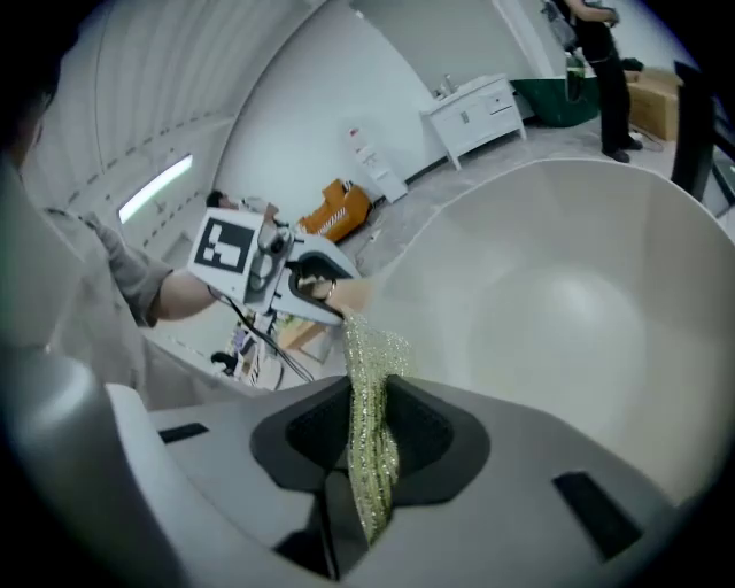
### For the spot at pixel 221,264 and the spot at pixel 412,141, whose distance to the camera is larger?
The spot at pixel 412,141.

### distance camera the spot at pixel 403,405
8.0 cm.

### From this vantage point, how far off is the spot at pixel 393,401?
8.7 cm.

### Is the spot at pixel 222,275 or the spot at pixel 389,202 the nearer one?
The spot at pixel 222,275.

